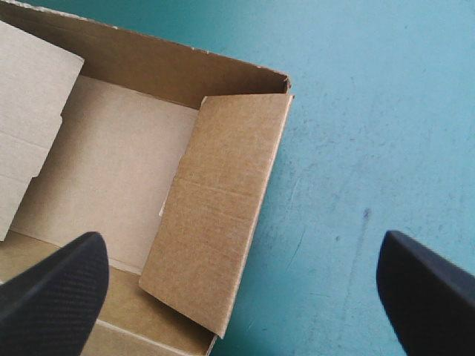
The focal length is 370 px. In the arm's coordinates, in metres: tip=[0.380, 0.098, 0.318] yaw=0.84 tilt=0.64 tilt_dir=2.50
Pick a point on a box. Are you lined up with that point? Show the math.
Box: pixel (164, 150)
Spot straight below the gripper: (252, 262)
Error right in the image ~ -0.093 m
Error up in the image ~ 0.111 m
Image right, in the arm's axes = (cos(yaw), sin(yaw)) = (cos(0.84), sin(0.84)) = (0.667, 0.745)
Image up, in the arm's axes = (-sin(yaw), cos(yaw)) = (-0.745, 0.667)
Move = error right * image right + error up * image up = -0.093 * (0.667, 0.745) + 0.111 * (-0.745, 0.667) = (-0.145, 0.005) m
New position = tip + move = (0.380, 0.098) + (-0.145, 0.005) = (0.235, 0.103) m
Distance to move = sqrt((-0.145)**2 + 0.005**2) = 0.145 m
Lined up (within 0.02 m)? 0.145 >= 0.02, so no
